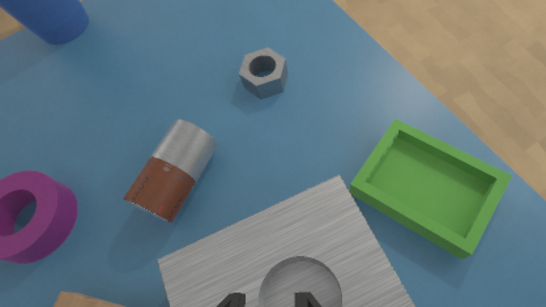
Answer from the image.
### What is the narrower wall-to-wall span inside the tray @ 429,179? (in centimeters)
roughly 4cm

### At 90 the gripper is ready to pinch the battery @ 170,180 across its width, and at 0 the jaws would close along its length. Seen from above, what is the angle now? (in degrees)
roughly 65°

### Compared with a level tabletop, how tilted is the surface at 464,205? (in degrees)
roughly 0°

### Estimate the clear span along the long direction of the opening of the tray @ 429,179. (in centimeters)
roughly 6cm

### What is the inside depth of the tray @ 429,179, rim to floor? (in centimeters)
roughly 1cm

